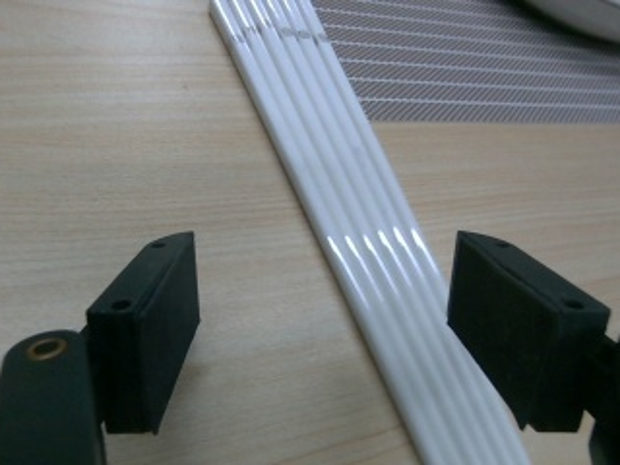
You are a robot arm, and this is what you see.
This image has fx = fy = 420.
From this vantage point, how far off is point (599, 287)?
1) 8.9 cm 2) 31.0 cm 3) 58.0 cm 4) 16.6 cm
4
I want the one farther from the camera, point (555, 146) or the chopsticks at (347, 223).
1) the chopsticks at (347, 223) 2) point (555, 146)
2
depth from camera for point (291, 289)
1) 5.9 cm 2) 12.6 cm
2
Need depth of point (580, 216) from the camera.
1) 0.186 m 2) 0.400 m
1
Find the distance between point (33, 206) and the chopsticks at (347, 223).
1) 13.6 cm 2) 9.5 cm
2
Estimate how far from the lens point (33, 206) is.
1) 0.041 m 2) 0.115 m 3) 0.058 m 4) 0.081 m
2
